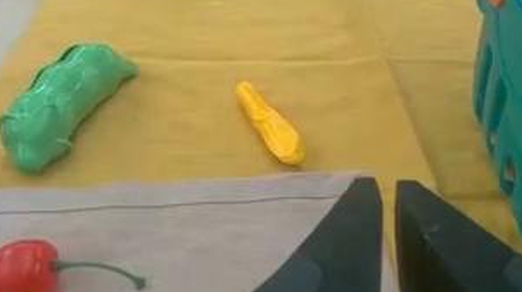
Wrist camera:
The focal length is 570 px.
The width of the green fruit located at (78, 82) is 27 mm.
The straight-line distance between the green fruit located at (78, 82) and the cherry located at (19, 282) is 109 mm.
For the cherry located at (19, 282) versus the green fruit located at (78, 82), the deeper object is the green fruit.
